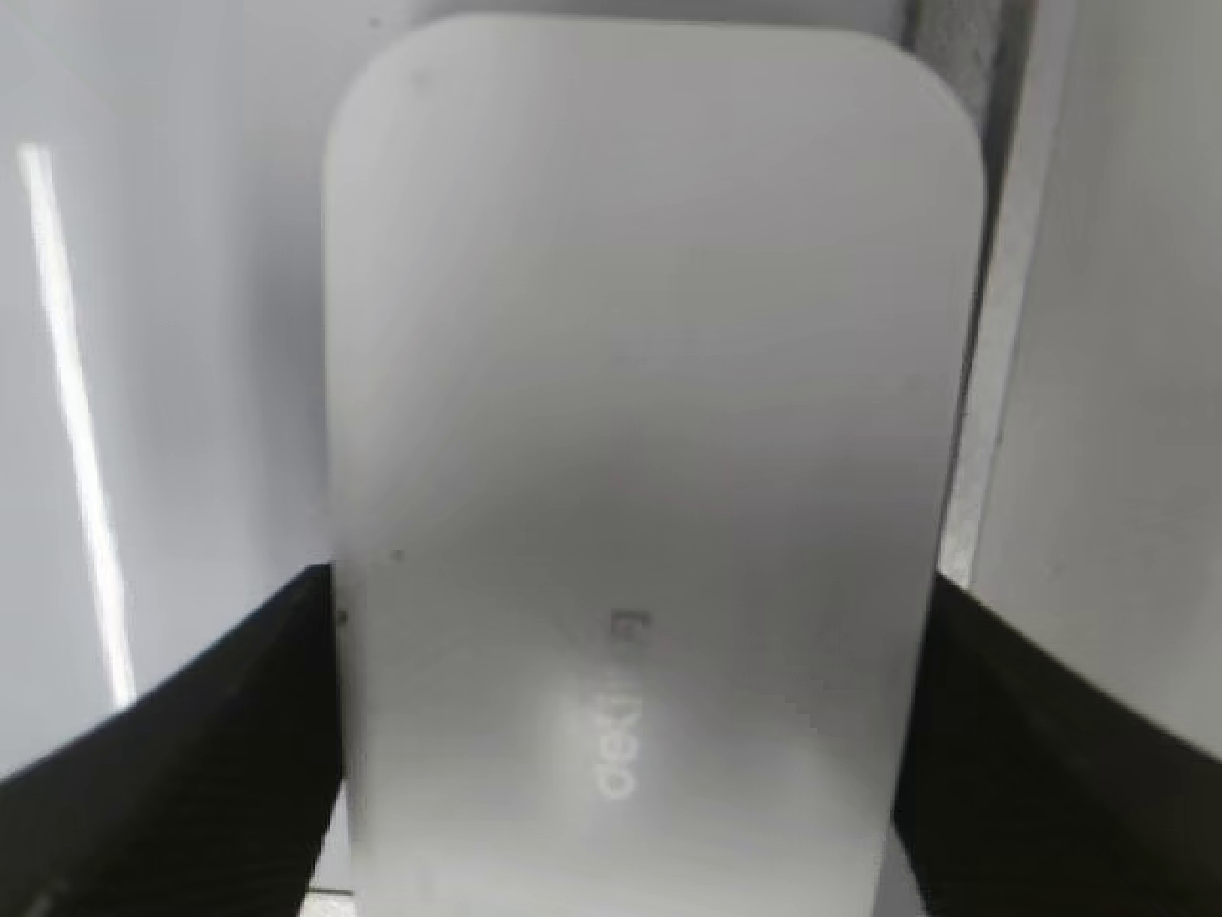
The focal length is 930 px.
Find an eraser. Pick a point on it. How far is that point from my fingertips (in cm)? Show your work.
Where the fingertips would meet: pixel (606, 620), depth ≈ 12.1 cm
Eraser: pixel (640, 480), depth ≈ 9.5 cm
Forward = object depth - fingertip depth = 9.5 - 12.1 = -2.6 cm
Right of the fingertips ≈ 0.4 cm
Down from the fingertips ≈ -2.0 cm
Total distance = √(forward² + right² + down²) = √((-2.6)² + 0.4² + (-2.0)²) = 3.3 cm
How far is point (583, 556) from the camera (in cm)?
9.7
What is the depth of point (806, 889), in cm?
10.8
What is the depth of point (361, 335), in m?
0.09
